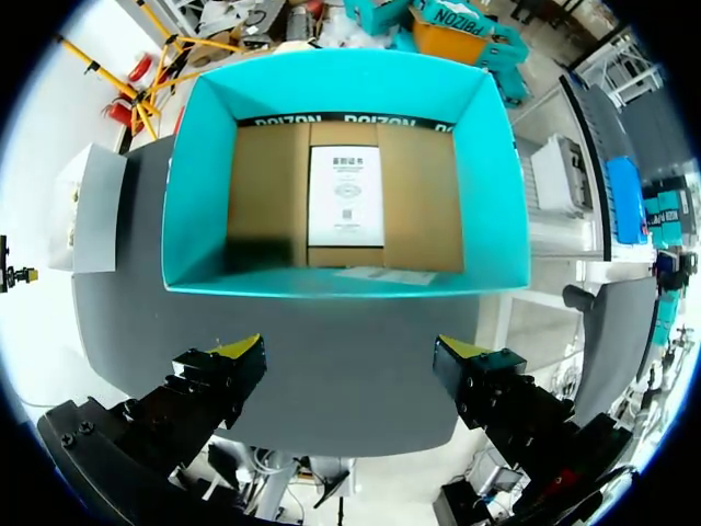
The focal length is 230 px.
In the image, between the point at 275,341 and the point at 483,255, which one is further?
the point at 275,341

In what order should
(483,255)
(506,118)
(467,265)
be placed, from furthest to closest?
(467,265)
(483,255)
(506,118)

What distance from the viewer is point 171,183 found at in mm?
192

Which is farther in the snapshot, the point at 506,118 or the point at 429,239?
the point at 429,239

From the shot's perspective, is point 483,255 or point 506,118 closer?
point 506,118

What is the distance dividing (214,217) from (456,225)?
37.4 centimetres

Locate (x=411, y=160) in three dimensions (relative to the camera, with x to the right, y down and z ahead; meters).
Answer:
(0.095, -0.160, 0.342)

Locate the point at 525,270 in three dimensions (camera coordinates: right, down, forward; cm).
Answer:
(18.9, 1.1, 20.2)

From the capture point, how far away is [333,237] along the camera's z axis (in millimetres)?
346

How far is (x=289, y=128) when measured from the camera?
33.9 centimetres

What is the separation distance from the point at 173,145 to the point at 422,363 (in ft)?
2.15

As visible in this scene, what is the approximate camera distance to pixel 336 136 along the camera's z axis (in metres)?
0.34

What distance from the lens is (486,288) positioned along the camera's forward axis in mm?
203

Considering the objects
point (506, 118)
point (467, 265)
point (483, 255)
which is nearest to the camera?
point (506, 118)

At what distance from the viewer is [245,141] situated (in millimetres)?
336

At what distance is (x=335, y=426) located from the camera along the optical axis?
0.35 m

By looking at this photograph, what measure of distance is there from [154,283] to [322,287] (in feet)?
1.29

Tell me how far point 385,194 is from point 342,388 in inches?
12.84

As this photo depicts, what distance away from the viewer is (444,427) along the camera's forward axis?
359 mm

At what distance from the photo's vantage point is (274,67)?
21.0cm

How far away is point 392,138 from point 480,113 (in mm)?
151

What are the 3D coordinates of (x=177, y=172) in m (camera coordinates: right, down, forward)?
(-0.204, -0.102, 0.200)

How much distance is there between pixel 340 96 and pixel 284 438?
0.62 metres
